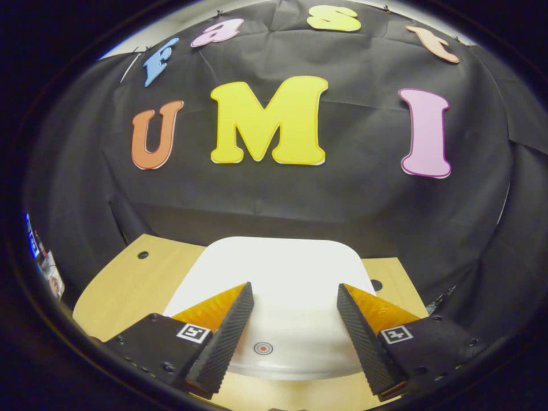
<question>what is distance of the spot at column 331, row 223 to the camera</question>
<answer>The camera is 523 millimeters from the spot at column 331, row 223.</answer>
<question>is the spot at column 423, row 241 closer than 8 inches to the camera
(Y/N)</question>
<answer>N</answer>
